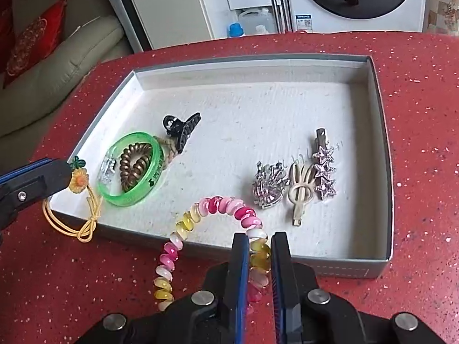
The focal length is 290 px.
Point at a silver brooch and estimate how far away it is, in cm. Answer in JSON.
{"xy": [271, 178], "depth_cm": 21.7}
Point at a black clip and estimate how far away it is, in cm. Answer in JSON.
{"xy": [177, 128], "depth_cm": 26.2}
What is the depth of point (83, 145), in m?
0.264
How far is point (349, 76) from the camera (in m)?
0.279
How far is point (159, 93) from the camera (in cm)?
34.1
